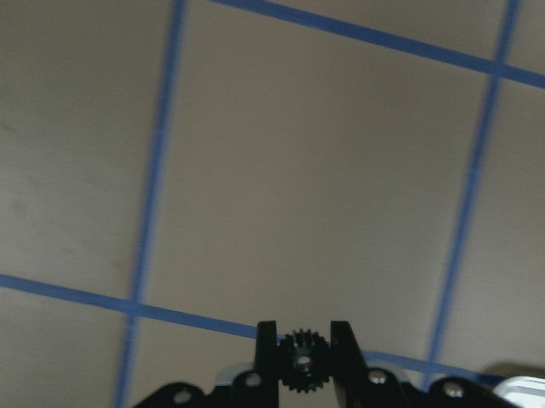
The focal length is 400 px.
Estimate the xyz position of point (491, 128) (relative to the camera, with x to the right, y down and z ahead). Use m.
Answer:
(0.164, -0.057, 0.298)

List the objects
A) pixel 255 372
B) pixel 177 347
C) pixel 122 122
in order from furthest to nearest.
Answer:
1. pixel 177 347
2. pixel 122 122
3. pixel 255 372

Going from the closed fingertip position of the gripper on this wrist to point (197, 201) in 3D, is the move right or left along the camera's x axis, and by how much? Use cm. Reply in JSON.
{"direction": "left", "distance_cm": 6.9}

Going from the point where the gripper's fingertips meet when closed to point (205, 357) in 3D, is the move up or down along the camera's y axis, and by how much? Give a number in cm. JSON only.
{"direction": "down", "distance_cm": 6.3}

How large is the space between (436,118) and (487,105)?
40 millimetres

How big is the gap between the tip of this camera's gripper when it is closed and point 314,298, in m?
0.152

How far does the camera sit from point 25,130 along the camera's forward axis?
28.5 cm

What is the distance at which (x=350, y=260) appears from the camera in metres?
0.307

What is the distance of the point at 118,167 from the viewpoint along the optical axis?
29.1 cm

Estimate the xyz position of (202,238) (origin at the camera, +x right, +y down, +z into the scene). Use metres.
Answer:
(-0.054, 0.026, 0.300)

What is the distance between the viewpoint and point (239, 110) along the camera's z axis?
0.948ft

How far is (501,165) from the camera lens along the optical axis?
0.302 metres

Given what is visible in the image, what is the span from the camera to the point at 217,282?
0.305 metres

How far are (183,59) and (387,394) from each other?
254 millimetres

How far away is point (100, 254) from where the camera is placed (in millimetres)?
298

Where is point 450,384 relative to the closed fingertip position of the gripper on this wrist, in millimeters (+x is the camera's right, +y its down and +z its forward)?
(35, -9, -55)

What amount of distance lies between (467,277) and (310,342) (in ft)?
0.724

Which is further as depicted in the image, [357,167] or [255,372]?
[357,167]

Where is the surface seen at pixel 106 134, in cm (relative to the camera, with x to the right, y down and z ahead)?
(-12.2, -5.0, 28.7)

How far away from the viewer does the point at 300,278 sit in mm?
307

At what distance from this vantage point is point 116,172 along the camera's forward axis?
29.1cm

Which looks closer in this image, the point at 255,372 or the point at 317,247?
the point at 255,372

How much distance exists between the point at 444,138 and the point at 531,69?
3.24 inches

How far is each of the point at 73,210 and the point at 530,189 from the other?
348 mm

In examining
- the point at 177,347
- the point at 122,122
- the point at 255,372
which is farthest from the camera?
the point at 177,347

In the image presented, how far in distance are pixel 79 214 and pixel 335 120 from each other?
202 millimetres
